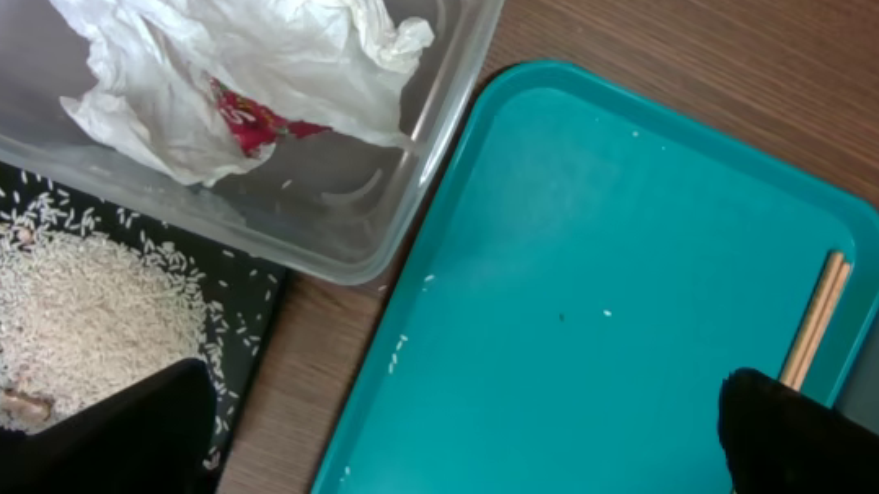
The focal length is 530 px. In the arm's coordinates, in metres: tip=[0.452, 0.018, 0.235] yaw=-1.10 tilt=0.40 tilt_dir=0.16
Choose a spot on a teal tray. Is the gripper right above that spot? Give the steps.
Teal tray: pixel (625, 242)
Spot straight below the gripper: (421, 229)
Error right in the picture ≈ 0.131 m
Error up in the picture ≈ -0.009 m
Picture right, in the arm's axes = (cos(yaw), sin(yaw)) = (cos(-1.10), sin(-1.10)) = (0.454, -0.891)
Picture up, in the arm's axes = (-sin(yaw), cos(yaw)) = (0.891, 0.454)
Move = error right · picture right + error up · picture up = 0.131 · (0.454, -0.891) + (-0.009) · (0.891, 0.454) = (0.051, -0.121) m
Goal = tip + move = (0.452, 0.018) + (0.051, -0.121) = (0.503, -0.103) m
Distance to move = √(0.051² + (-0.121)²) = 0.131 m
Lined up (within 0.02 m)? 0.131 ≥ 0.02, so no
